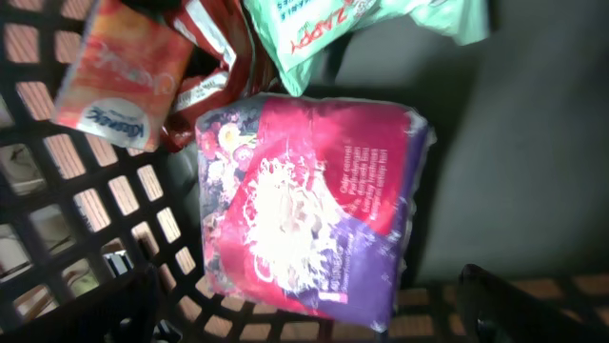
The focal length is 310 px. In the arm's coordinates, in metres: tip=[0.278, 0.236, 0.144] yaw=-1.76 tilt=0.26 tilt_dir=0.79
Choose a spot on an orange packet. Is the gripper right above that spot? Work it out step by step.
Orange packet: pixel (124, 77)
Where the gripper would land: (332, 200)
Gap right in the image ≈ -0.119 m
Gap up in the image ≈ 0.058 m
Image right, in the arm's axes = (cos(yaw), sin(yaw)) = (cos(-1.76), sin(-1.76)) = (-0.188, -0.982)
Image up, in the arm's axes = (-sin(yaw), cos(yaw)) = (0.982, -0.188)
Move = gap right × image right + gap up × image up = -0.119 × (-0.188, -0.982) + 0.058 × (0.982, -0.188) = (0.079, 0.106) m
Target = tip + move = (0.278, 0.236) + (0.079, 0.106) = (0.357, 0.342) m
Distance to move = √(0.079² + 0.106²) = 0.132 m
Lined up (within 0.02 m)? 0.132 ≥ 0.02, so no
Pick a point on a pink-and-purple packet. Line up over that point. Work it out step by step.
Pink-and-purple packet: pixel (311, 162)
Where the gripper would land: (332, 200)
Gap right in the image ≈ -0.012 m
Gap up in the image ≈ 0.018 m
Image right, in the arm's axes = (cos(yaw), sin(yaw)) = (cos(-1.76), sin(-1.76)) = (-0.188, -0.982)
Image up, in the arm's axes = (-sin(yaw), cos(yaw)) = (0.982, -0.188)
Move = gap right × image right + gap up × image up = -0.012 × (-0.188, -0.982) + 0.018 × (0.982, -0.188) = (0.020, 0.008) m
Target = tip + move = (0.278, 0.236) + (0.020, 0.008) = (0.298, 0.244) m
Distance to move = √(0.020² + 0.008²) = 0.022 m
Already lined up (within 0.02 m)? 0.022 ≥ 0.02, so no
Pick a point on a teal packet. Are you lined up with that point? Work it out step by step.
Teal packet: pixel (299, 25)
Where the gripper would land: (332, 200)
Gap right in the image ≈ -0.022 m
Gap up in the image ≈ 0.083 m
Image right, in the arm's axes = (cos(yaw), sin(yaw)) = (cos(-1.76), sin(-1.76)) = (-0.188, -0.982)
Image up, in the arm's axes = (-sin(yaw), cos(yaw)) = (0.982, -0.188)
Move = gap right × image right + gap up × image up = -0.022 × (-0.188, -0.982) + 0.083 × (0.982, -0.188) = (0.086, 0.006) m
Target = tip + move = (0.278, 0.236) + (0.086, 0.006) = (0.364, 0.242) m
Distance to move = √(0.086² + 0.006²) = 0.086 m
Lined up (within 0.02 m)? 0.086 ≥ 0.02, so no
